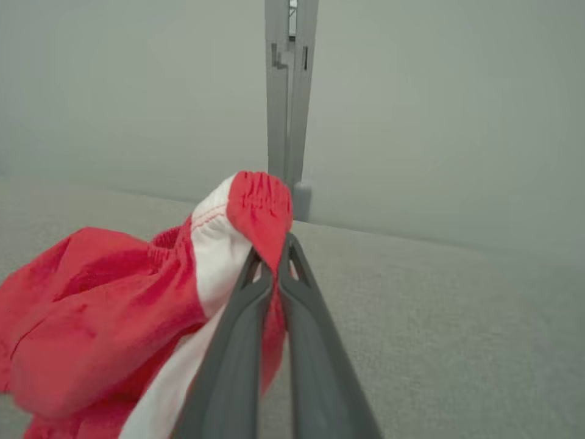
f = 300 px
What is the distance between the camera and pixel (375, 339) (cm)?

Somewhere near 27.1 cm.

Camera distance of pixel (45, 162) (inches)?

Around 30.9 in.

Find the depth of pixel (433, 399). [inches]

Looks like 9.4 in.

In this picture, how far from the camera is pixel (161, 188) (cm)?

75.8 cm.

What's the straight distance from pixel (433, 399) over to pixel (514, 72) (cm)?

I'd say 46.5 cm.

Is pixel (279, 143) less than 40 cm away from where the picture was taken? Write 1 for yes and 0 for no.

0

